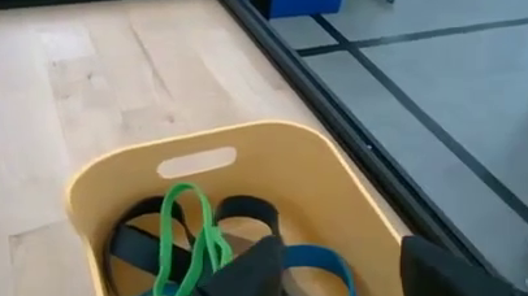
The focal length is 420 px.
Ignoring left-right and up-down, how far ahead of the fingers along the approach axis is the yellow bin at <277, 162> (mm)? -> 157 millimeters.
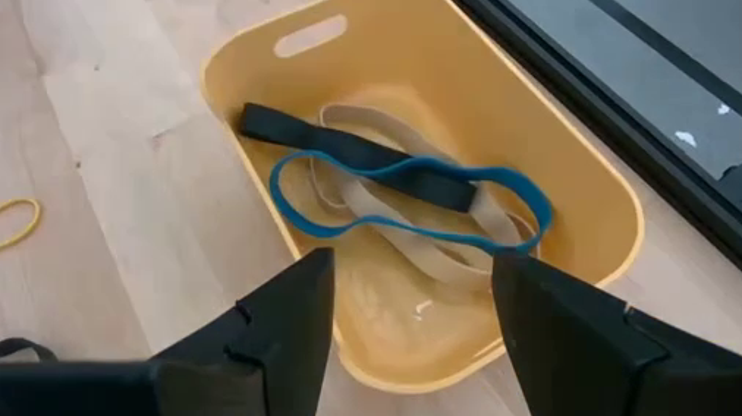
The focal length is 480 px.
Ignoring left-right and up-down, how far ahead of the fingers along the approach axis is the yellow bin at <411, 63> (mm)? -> 219 millimeters.
